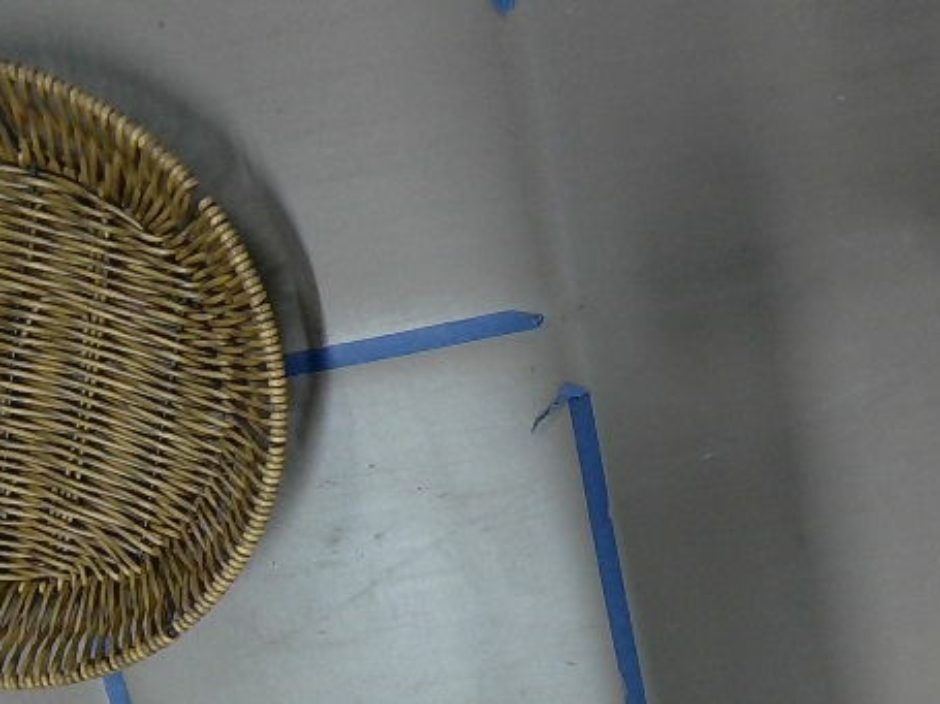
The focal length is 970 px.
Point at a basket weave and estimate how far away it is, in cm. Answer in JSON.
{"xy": [94, 360], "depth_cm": 40.2}
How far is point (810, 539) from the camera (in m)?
0.433
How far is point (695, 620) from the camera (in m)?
0.442
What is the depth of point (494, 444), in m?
0.419
